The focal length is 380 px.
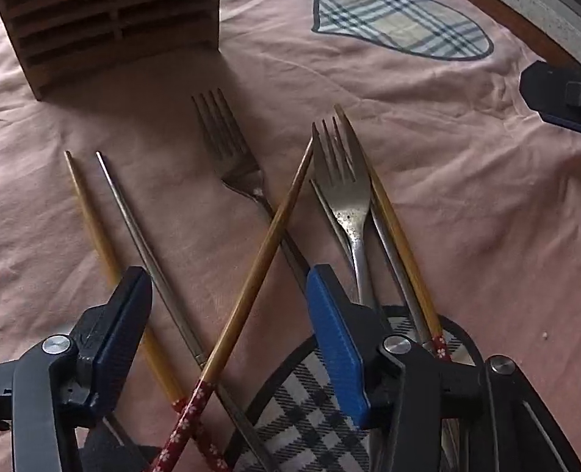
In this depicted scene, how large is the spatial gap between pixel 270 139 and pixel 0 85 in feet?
0.673

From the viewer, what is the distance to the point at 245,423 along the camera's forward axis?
137 millimetres

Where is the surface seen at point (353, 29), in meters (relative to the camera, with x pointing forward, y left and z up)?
(0.286, -0.060, 0.173)

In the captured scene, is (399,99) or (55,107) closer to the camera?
(55,107)

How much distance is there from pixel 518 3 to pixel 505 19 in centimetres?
3.0

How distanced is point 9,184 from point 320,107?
0.194 metres

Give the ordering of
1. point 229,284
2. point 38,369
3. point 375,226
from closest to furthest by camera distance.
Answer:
1. point 38,369
2. point 229,284
3. point 375,226

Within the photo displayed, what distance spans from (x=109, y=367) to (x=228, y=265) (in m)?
0.095

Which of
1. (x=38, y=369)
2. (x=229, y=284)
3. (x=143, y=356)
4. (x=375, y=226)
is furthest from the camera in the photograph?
(x=375, y=226)

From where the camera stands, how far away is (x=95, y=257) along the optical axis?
158mm

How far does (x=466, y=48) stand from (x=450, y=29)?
32 mm

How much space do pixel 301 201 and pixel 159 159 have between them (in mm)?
79

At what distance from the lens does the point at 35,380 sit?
6.1cm

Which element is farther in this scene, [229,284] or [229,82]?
[229,82]

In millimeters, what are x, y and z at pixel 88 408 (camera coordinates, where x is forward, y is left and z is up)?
(65, 39, -38)

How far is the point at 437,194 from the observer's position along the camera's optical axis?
0.205 m

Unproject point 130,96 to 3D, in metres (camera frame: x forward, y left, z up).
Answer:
(0.212, 0.101, 0.088)

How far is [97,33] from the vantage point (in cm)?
19.0

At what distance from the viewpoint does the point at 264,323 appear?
0.519 ft

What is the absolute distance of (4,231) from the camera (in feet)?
0.498

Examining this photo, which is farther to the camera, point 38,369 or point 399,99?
point 399,99

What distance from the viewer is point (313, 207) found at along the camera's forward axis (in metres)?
0.190

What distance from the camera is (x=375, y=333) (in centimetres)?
8.9
